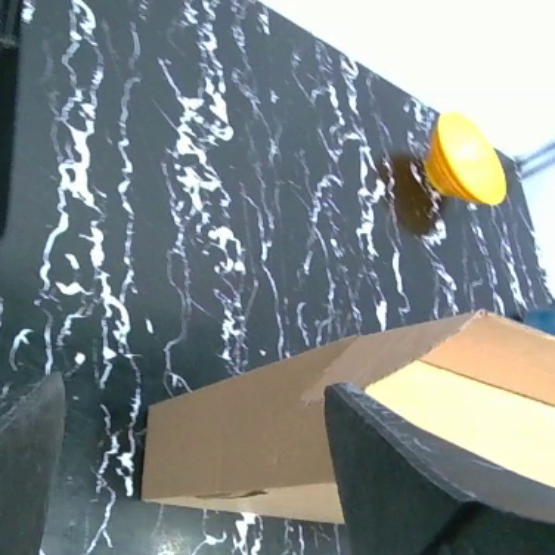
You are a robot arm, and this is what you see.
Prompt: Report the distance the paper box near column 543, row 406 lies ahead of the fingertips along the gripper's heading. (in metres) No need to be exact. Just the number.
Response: 0.08

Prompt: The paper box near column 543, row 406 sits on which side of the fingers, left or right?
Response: right

